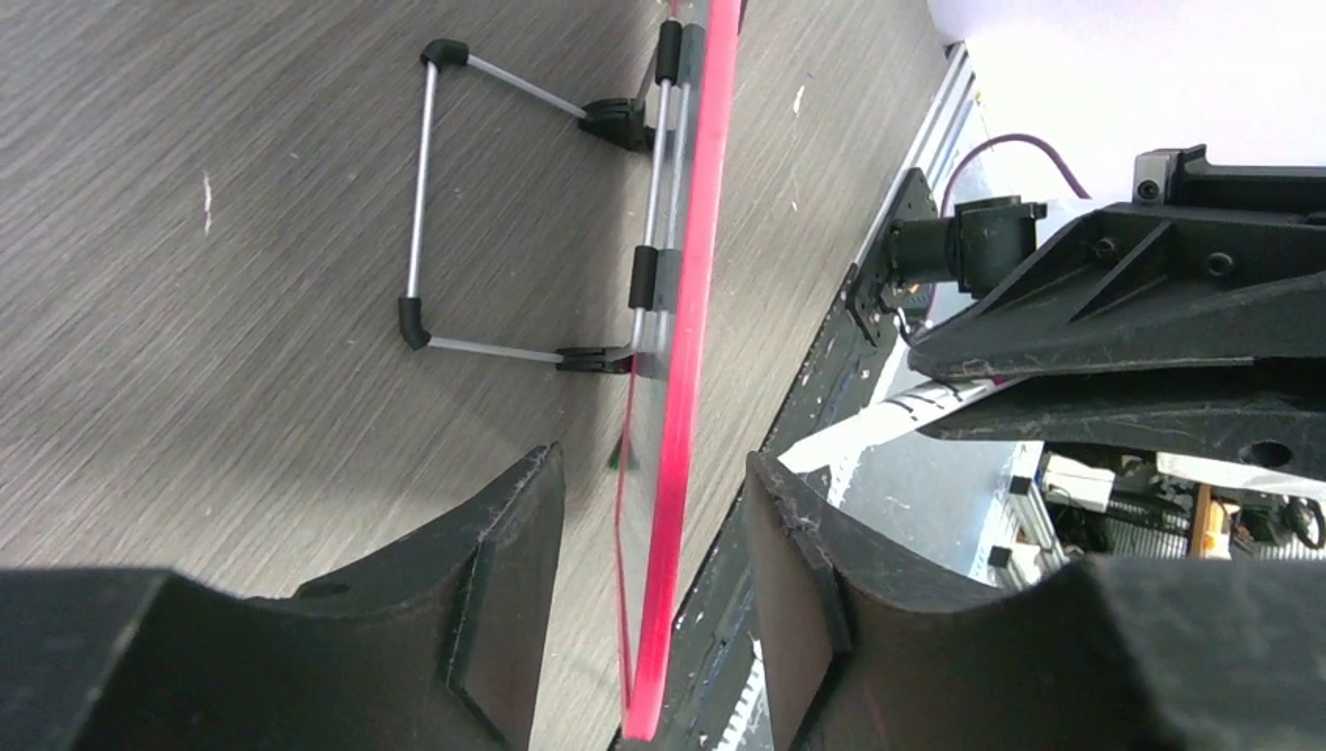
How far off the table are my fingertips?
22.3 cm.
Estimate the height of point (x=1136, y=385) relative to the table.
29.3 cm.
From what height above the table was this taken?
33.1 cm.
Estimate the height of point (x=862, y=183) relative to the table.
0.0 cm.
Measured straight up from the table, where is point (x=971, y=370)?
26.1 cm.
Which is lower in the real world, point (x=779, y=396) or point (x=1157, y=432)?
Point (x=779, y=396).
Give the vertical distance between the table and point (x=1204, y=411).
30.7 cm.
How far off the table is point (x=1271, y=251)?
31.7 cm.
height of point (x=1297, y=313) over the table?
32.3 cm.
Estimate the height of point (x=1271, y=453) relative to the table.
31.9 cm.
